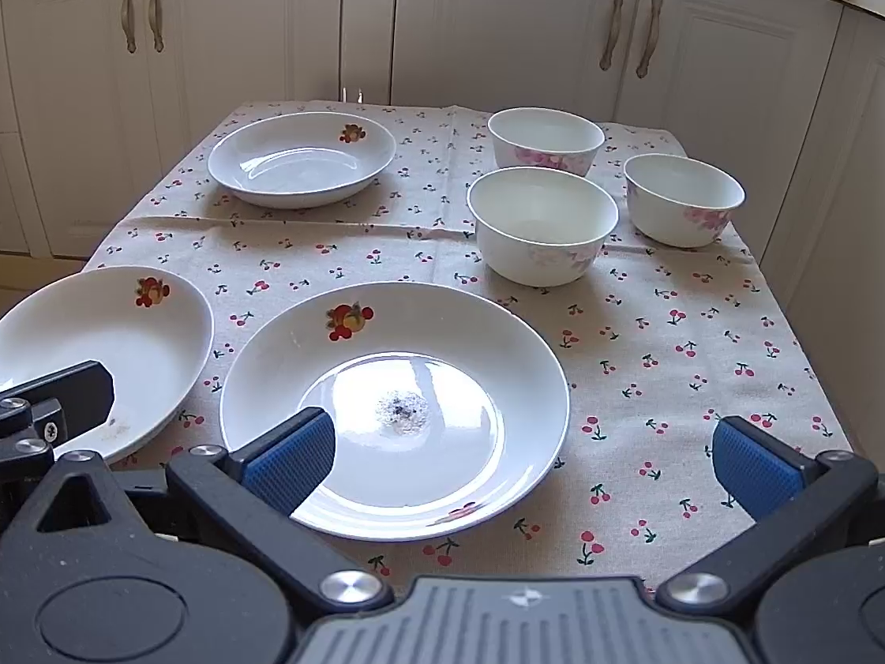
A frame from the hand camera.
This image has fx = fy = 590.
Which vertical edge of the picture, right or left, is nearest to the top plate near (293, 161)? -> left
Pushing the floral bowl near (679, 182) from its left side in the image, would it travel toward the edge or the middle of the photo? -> the edge
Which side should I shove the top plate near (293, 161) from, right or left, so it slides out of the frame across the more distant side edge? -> left
